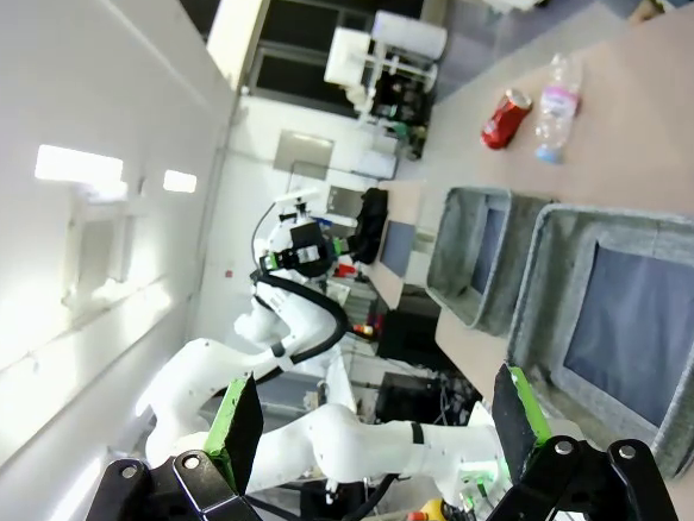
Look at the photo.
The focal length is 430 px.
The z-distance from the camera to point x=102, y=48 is 2.23 m.
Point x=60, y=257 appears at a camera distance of 2.30 m.
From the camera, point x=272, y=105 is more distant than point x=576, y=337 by 5.69 m.
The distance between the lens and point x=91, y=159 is 2.46 m.
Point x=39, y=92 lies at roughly 1.75 m from the camera.
